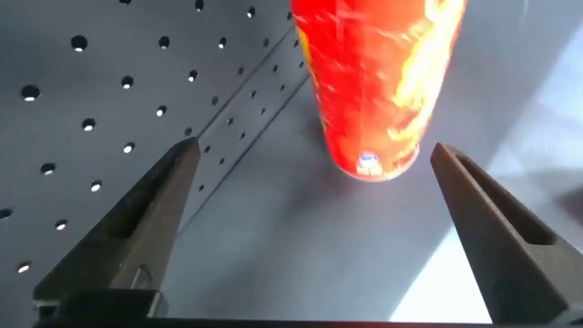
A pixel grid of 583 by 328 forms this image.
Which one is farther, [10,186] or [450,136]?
[450,136]

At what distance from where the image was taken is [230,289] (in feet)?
0.680

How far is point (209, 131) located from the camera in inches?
7.54

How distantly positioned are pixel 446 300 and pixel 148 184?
0.602ft

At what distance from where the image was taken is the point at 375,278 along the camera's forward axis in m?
0.194

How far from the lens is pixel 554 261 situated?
0.239 feet

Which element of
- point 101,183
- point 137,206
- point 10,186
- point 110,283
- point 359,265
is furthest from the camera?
point 359,265

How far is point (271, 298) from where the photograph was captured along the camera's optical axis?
20.0cm

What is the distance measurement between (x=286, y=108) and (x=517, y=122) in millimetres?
173

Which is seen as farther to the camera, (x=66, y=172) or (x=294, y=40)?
(x=294, y=40)

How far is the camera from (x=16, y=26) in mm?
92

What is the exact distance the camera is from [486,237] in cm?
9.1

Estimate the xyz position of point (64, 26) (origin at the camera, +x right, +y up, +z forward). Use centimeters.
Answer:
(-7.8, 4.8, 10.1)

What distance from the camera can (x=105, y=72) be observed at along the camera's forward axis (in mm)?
121

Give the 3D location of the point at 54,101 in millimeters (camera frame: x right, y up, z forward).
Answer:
(-90, 25, 112)

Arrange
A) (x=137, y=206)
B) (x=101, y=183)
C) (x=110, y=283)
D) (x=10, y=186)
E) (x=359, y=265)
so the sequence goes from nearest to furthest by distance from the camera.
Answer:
(x=110, y=283), (x=137, y=206), (x=10, y=186), (x=101, y=183), (x=359, y=265)

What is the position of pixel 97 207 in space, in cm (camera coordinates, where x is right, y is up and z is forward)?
(-10.3, -2.1, 15.6)

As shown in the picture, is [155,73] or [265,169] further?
[265,169]

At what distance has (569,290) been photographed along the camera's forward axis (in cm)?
6.7

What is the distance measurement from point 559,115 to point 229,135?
0.240 m

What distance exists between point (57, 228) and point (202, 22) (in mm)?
123

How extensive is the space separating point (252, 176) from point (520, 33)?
0.822ft

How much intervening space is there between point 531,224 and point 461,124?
0.157 meters
